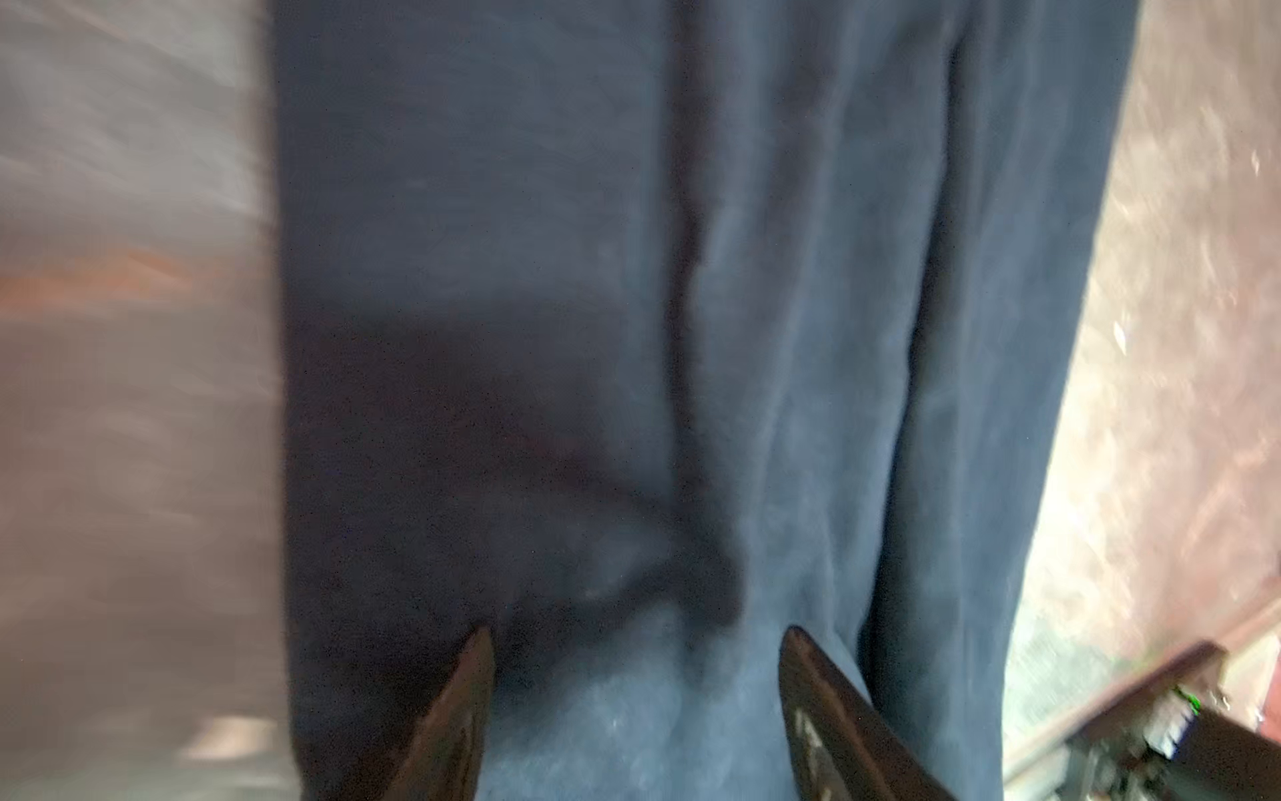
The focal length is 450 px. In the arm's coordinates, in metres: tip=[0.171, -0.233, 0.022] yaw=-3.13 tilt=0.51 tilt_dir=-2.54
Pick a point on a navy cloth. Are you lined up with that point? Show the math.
Navy cloth: at (687, 254)
Where the gripper would land: (603, 611)
Offset right in the image ≈ 0.020 m
Offset up in the image ≈ 0.078 m
Image right, in the arm's axes = (cos(yaw), sin(yaw)) = (cos(-3.13), sin(-3.13)) = (-1.000, -0.012)
Image up, in the arm's axes = (-sin(yaw), cos(yaw)) = (0.012, -1.000)
Move = offset right × image right + offset up × image up = 0.020 × (-1.000, -0.012) + 0.078 × (0.012, -1.000) = (-0.019, -0.078) m
Goal = tip + move = (0.171, -0.233) + (-0.019, -0.078) = (0.152, -0.311) m
Distance to move = √((-0.019)² + (-0.078)²) = 0.080 m
Lined up (within 0.02 m)? 0.080 ≥ 0.02, so no
